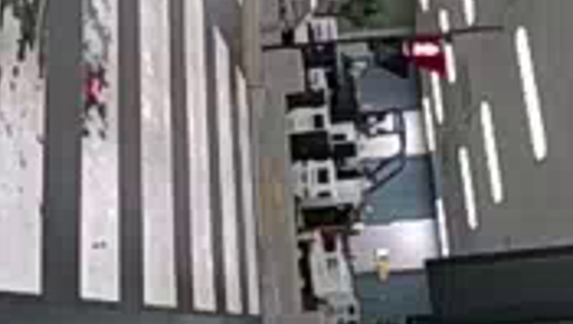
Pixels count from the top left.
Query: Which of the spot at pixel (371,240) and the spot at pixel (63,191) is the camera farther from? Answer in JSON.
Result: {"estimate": "spot at pixel (371,240)"}
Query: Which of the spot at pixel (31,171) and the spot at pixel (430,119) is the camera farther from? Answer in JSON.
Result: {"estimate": "spot at pixel (430,119)"}
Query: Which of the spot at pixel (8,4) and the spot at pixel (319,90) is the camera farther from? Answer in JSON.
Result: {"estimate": "spot at pixel (319,90)"}
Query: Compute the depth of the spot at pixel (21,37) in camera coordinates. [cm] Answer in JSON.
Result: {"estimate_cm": 223}
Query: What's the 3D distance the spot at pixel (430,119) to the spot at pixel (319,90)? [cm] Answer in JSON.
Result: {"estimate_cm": 222}
